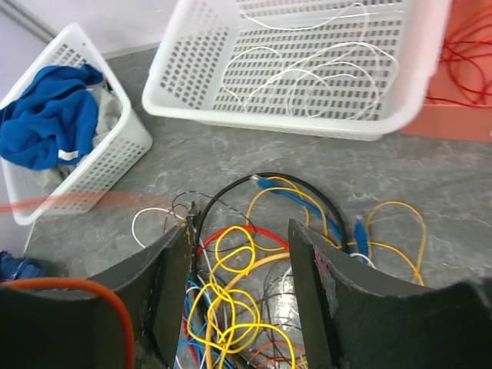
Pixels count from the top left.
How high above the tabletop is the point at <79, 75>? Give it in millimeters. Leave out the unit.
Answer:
102
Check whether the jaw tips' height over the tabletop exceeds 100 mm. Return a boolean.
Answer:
True
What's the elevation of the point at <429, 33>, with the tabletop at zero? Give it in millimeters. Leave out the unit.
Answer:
103
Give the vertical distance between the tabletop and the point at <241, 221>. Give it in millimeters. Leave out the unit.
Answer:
0
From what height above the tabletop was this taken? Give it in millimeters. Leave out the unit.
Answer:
366
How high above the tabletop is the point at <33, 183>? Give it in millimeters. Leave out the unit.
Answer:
79
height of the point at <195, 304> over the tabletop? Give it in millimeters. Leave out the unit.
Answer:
21
